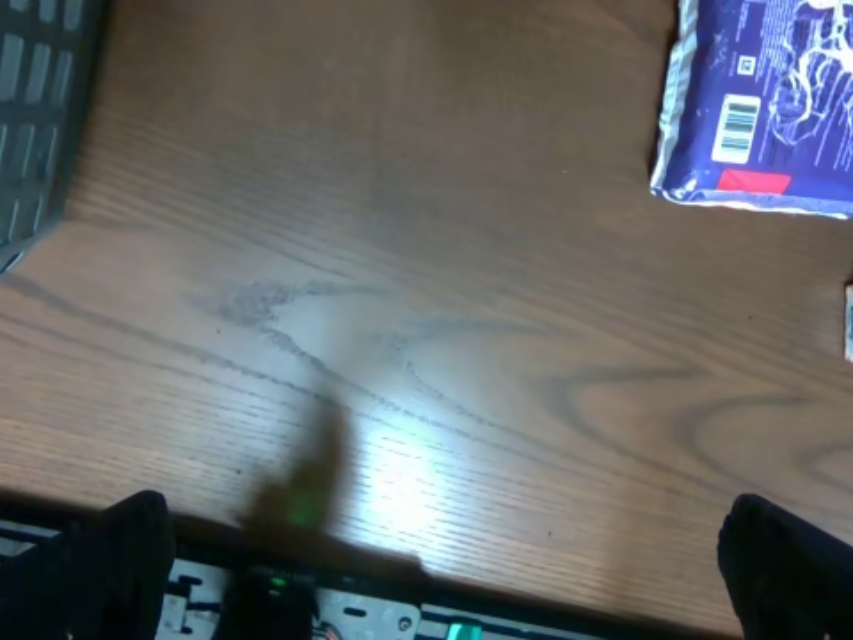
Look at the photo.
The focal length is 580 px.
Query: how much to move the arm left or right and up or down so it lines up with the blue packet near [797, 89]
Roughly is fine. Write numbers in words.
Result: Right by nineteen centimetres; up by five centimetres.
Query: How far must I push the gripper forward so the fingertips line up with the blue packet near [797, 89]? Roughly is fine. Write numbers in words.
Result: Twenty-five centimetres.
